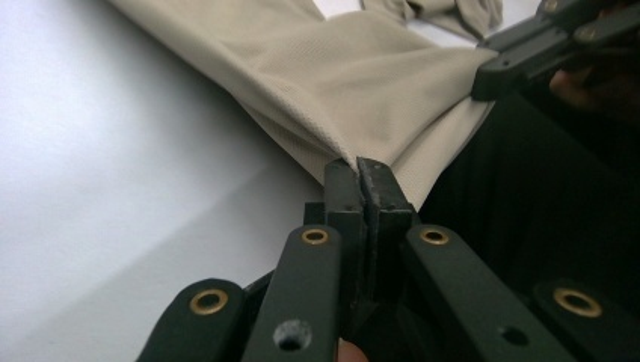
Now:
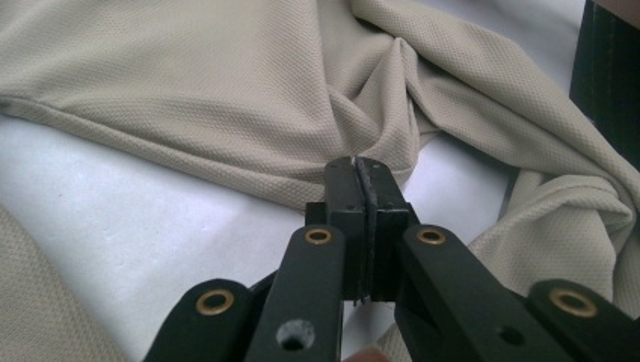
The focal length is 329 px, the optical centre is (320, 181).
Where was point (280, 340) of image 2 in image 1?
on the gripper
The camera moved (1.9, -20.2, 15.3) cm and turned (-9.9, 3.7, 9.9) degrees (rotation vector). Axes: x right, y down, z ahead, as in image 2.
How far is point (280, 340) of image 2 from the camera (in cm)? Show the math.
Match in image 1: it moves with the camera, so can't triangulate
Depth: about 4.8 cm
